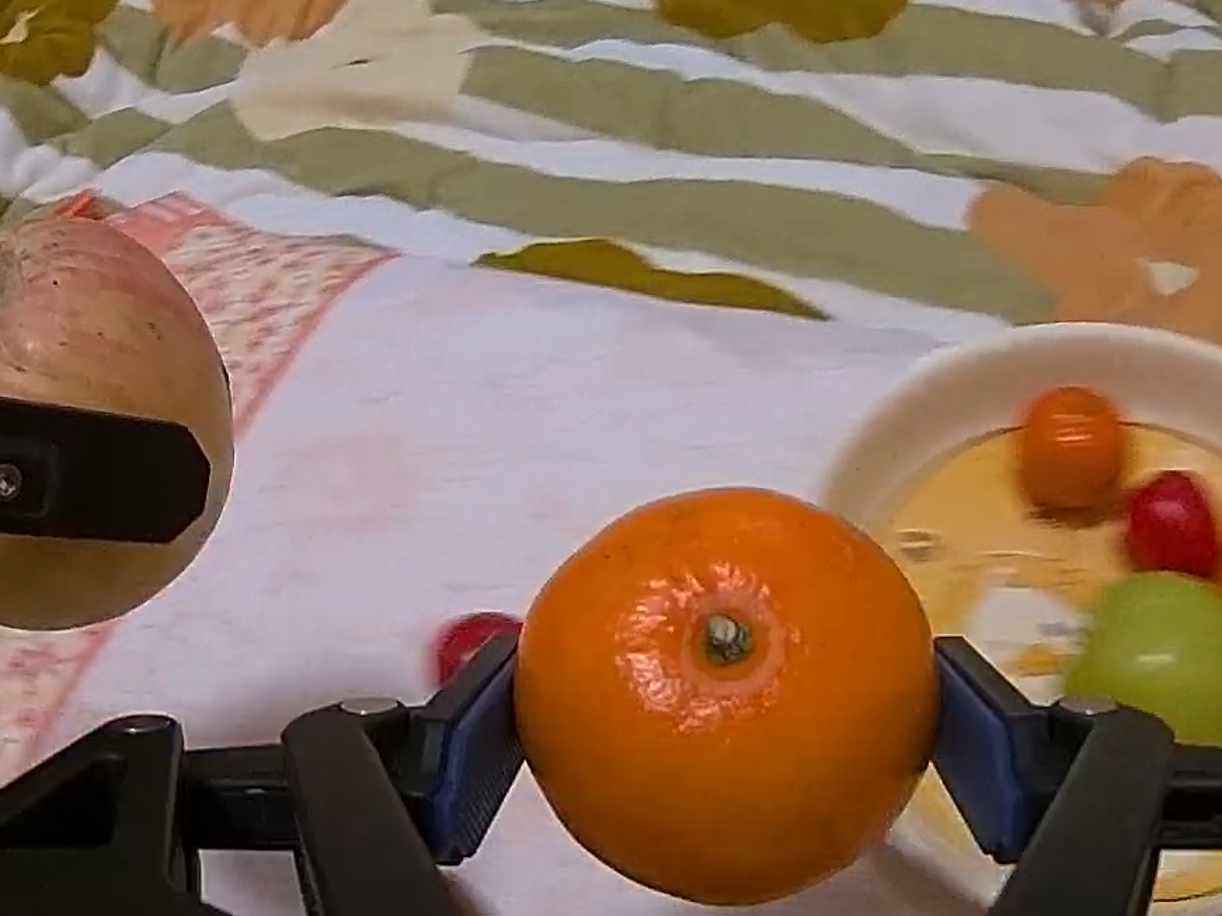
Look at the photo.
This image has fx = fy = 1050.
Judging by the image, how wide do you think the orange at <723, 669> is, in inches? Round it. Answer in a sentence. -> In reality, the orange at <723, 669> is 2 inches wide.
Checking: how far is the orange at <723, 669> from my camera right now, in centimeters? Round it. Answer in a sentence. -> The orange at <723, 669> sits 11 centimeters from the camera.
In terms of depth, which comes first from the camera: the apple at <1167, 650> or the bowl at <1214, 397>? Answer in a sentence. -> Of the two, the apple at <1167, 650> and the bowl at <1214, 397>, the one nearest the camera is the apple.
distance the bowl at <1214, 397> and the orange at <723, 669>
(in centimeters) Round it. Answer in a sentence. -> As the crow flies, the bowl at <1214, 397> to the orange at <723, 669> is 27 centimeters.
